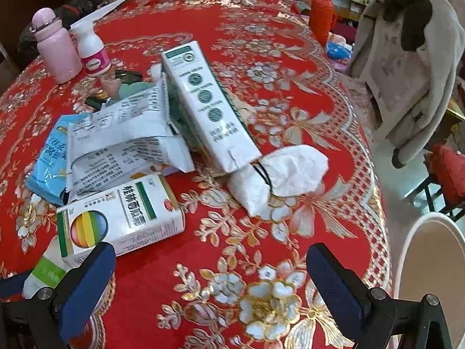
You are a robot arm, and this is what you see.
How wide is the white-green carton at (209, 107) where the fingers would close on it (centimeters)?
The white-green carton at (209, 107): about 3.9 cm.

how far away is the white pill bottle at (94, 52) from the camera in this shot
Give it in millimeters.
It's 312 mm away.

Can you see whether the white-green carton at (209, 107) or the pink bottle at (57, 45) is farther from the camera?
the pink bottle

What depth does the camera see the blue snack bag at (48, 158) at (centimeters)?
22.0 cm or so.

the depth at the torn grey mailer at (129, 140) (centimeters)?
It's roughly 16.7 cm from the lens.

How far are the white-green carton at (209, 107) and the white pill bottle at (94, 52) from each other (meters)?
Roughly 0.294 m.

